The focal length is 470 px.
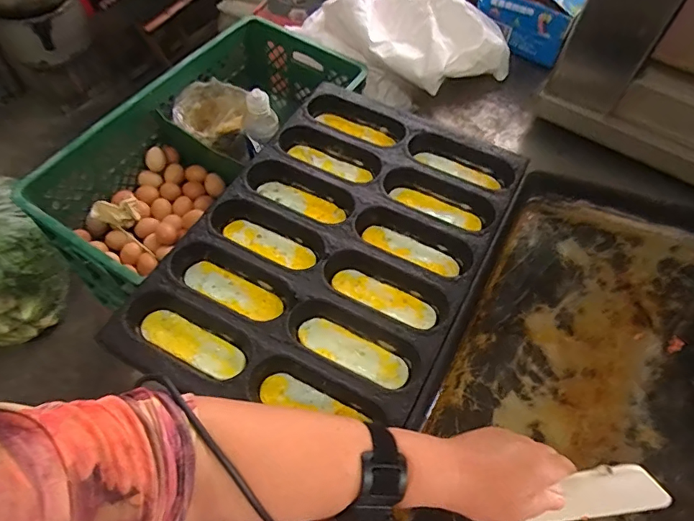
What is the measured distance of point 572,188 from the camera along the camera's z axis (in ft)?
2.66

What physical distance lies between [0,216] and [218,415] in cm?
126.7

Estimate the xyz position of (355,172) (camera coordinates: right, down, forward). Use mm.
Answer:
(15, -148, 829)

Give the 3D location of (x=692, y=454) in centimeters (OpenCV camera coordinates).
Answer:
(40.8, 23.0, 54.5)

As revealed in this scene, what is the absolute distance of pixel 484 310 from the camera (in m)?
0.69

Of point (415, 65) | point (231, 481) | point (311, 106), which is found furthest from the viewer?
point (415, 65)

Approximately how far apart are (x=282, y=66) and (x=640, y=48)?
0.73m

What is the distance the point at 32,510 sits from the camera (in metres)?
0.20

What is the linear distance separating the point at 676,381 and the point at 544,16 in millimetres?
768

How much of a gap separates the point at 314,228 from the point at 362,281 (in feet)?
0.36

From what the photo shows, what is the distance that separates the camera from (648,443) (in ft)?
1.82

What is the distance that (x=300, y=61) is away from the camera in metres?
1.15

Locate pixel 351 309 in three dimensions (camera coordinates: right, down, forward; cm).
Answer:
(0.6, 6.8, 64.1)

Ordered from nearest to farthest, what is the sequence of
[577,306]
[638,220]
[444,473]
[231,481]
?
[231,481], [444,473], [577,306], [638,220]

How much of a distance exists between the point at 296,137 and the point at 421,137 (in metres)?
0.22

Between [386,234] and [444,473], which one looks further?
[386,234]

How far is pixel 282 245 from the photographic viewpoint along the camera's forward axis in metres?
0.74

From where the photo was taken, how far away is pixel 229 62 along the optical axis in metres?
1.08

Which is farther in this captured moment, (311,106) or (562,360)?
(311,106)

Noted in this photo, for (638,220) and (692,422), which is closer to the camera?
(692,422)

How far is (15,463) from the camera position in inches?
8.32

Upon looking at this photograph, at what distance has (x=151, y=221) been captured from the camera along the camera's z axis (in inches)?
36.97

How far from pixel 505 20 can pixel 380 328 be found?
2.576 ft
